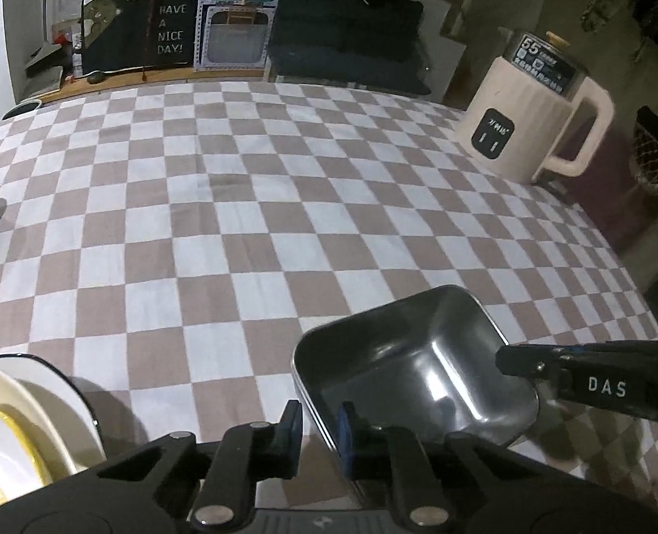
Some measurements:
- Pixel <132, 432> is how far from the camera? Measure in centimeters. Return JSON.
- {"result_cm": 16.6}
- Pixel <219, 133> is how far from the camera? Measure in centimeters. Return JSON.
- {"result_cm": 36.6}
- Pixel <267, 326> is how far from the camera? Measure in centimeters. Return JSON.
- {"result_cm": 23.3}
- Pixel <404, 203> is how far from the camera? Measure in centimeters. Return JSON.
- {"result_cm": 35.7}
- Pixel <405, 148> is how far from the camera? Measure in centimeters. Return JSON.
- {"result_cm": 43.5}
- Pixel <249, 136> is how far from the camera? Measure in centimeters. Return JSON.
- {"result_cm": 37.4}
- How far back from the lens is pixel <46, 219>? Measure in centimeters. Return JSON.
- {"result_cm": 24.5}
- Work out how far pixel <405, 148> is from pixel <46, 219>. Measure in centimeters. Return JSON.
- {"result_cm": 39.9}
